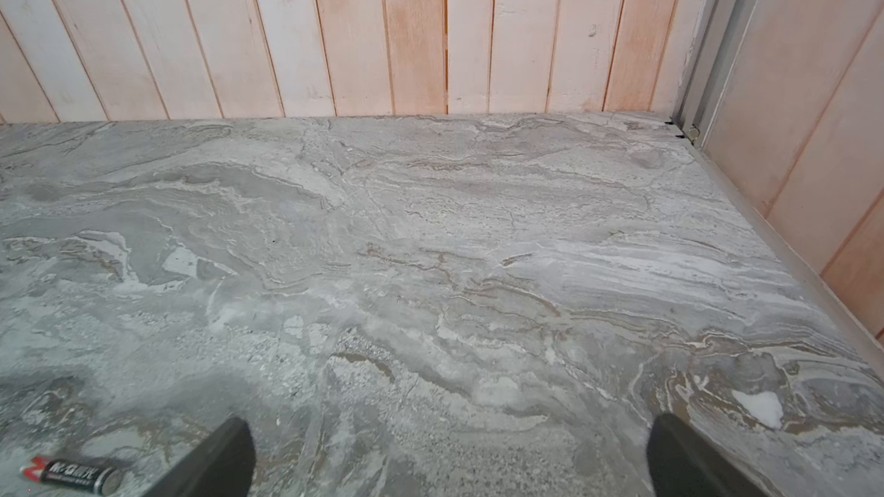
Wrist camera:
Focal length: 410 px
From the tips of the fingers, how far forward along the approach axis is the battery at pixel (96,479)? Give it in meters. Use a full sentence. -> Along where the gripper points, the separation between its tips and the battery at pixel (96,479) is 0.052 meters.
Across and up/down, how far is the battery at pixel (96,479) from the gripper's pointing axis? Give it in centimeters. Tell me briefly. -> You'd move 15.7 centimeters to the left and 9.9 centimeters down.
